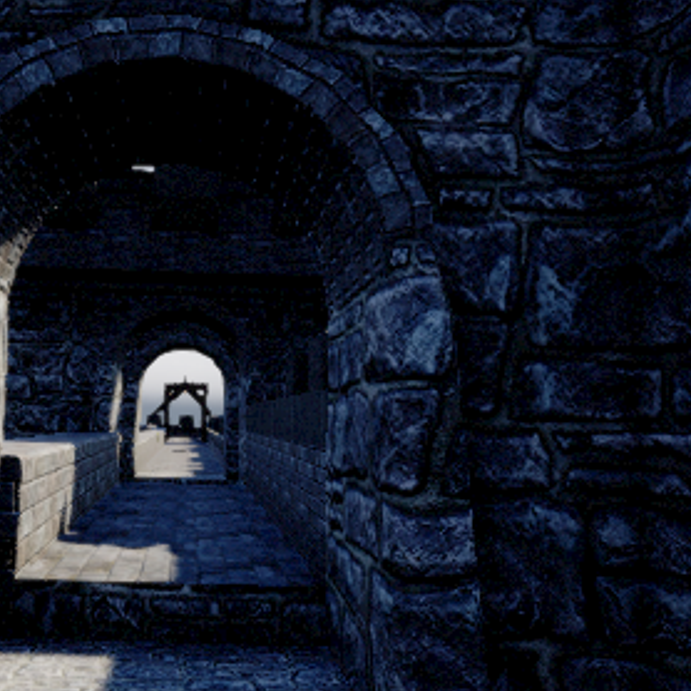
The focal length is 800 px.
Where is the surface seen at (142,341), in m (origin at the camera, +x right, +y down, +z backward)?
(-6.40, -0.14, -24.11)

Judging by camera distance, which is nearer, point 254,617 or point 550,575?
point 550,575

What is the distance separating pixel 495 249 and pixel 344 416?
1772 mm

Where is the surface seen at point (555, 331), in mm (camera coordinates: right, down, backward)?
(1251, -97, -5286)

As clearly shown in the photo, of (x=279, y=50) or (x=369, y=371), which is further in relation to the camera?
(x=369, y=371)

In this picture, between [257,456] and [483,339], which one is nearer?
[483,339]

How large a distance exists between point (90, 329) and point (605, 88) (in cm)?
1268

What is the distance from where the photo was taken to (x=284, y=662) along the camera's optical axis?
6.25m

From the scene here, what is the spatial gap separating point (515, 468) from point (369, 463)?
2.93 feet

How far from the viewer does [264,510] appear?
40.7 feet

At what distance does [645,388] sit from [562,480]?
729 mm

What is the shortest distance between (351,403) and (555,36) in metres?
2.82

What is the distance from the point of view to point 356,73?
5.19 m

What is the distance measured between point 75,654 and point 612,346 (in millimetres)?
4450

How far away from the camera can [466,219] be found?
524 cm

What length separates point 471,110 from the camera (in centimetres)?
531

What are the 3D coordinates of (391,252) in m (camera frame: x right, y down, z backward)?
(0.25, -0.58, -5.04)

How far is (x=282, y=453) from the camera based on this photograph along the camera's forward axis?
34.1ft

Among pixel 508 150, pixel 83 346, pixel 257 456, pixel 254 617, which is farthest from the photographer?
pixel 83 346

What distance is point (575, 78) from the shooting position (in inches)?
215

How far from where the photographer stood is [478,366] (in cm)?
517

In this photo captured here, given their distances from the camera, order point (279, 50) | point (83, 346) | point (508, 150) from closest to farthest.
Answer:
1. point (279, 50)
2. point (508, 150)
3. point (83, 346)

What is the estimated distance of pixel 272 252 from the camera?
16.6m
